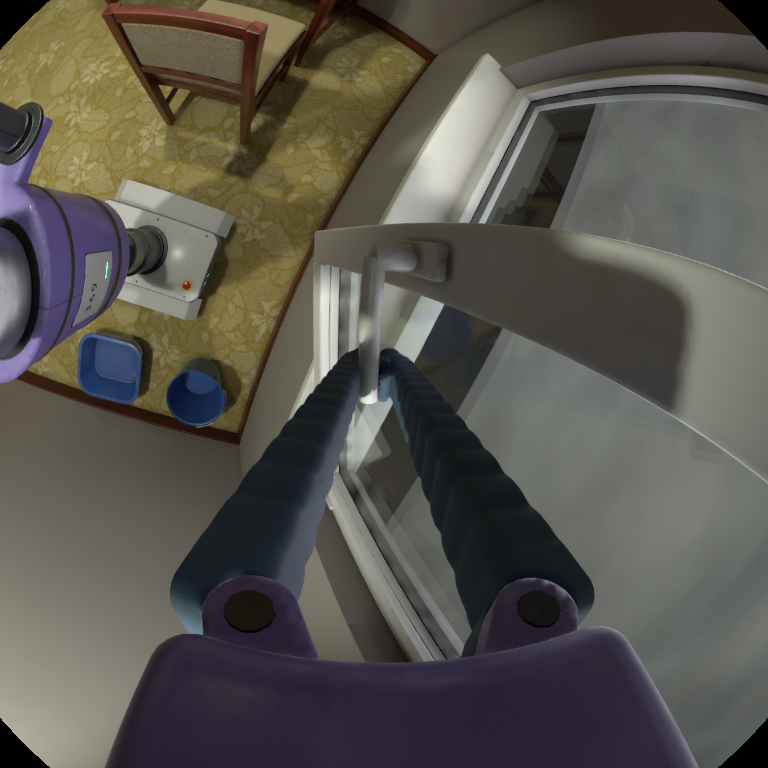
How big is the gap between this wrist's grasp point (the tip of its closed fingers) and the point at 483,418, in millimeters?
2304

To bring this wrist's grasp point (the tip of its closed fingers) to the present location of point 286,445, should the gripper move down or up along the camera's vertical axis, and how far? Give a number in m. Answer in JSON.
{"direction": "down", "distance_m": 0.034}

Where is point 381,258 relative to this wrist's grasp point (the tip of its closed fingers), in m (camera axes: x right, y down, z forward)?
(0.007, -0.077, -0.098)

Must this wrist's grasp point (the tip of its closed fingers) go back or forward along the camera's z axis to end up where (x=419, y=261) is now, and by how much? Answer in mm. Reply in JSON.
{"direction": "back", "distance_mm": 86}

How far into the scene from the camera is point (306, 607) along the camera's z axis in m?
0.578

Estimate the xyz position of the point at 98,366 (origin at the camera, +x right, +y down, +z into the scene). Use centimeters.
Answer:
(-146.4, -9.0, 108.9)

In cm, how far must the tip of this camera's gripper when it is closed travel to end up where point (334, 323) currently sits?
30.5

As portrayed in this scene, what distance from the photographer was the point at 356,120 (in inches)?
44.69

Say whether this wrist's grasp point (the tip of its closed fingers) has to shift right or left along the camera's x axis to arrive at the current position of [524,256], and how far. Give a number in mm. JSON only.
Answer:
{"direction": "right", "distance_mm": 83}

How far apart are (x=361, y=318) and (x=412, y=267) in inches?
2.16

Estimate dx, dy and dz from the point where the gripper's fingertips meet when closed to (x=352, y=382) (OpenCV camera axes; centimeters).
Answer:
(-1.3, 1.0, -9.6)

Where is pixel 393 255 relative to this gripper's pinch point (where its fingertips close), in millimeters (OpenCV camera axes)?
(15, -81, -96)

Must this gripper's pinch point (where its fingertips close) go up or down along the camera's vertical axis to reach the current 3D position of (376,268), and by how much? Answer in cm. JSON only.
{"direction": "up", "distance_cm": 7.1}

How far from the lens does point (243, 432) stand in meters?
1.522

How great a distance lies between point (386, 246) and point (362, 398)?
0.125m

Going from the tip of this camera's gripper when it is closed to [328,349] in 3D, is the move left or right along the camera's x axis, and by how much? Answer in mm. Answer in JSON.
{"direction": "left", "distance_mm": 101}

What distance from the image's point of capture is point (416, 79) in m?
1.034

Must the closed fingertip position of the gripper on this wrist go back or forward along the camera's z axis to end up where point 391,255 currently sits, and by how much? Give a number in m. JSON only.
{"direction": "back", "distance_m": 0.096}

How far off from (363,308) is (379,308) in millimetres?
12

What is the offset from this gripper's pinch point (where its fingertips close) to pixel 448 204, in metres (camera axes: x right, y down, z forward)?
(0.168, -0.433, 0.357)
